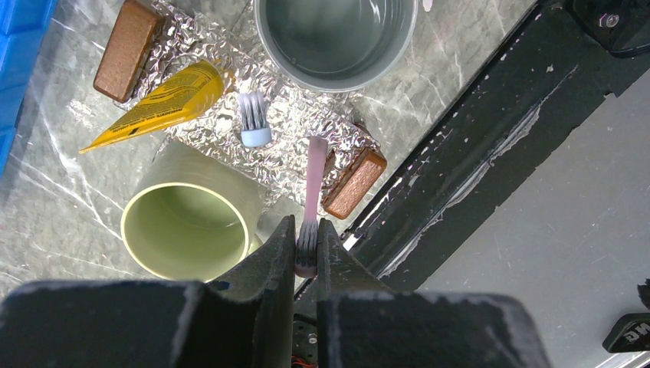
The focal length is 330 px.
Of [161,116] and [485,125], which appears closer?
[161,116]

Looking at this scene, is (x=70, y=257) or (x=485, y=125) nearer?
(x=485, y=125)

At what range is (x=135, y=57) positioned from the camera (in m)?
0.192

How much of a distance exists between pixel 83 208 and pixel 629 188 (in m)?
0.577

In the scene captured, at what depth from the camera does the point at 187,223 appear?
315 millimetres

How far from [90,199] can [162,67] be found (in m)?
0.187

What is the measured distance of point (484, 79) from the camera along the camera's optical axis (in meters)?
0.295

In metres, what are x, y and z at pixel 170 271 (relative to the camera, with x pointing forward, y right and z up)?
(0.258, -0.120, -0.067)

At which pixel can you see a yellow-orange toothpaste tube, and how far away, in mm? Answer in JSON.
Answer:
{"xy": [162, 103], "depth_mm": 150}

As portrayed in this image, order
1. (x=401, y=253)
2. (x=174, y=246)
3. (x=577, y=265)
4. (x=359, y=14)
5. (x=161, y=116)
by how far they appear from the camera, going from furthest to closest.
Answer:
(x=577, y=265)
(x=401, y=253)
(x=174, y=246)
(x=359, y=14)
(x=161, y=116)

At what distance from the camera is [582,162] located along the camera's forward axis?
1.119ft

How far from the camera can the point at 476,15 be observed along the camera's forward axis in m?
0.270

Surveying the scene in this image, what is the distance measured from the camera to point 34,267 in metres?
0.348

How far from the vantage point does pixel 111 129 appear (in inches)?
5.47

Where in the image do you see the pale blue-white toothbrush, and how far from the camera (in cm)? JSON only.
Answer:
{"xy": [253, 123], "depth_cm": 10.6}

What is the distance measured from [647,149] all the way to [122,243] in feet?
1.826

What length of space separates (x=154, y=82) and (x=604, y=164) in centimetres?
42.9

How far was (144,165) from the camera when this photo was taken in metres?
0.306

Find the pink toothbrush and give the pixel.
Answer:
(314, 175)

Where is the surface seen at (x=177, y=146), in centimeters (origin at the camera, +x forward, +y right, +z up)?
(26.9, -12.0, 3.3)

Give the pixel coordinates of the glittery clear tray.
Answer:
[287,115]
